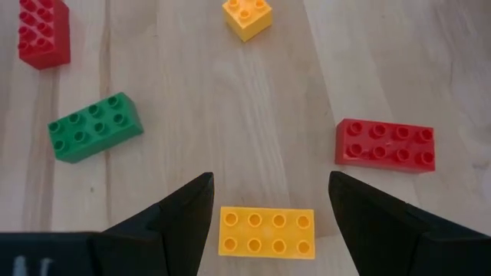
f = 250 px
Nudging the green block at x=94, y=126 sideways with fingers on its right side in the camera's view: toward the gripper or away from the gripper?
Away from the gripper.

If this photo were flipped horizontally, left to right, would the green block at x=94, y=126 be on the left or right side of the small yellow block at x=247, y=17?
Right.

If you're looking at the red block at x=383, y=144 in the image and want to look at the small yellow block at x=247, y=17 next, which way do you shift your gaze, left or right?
Left.

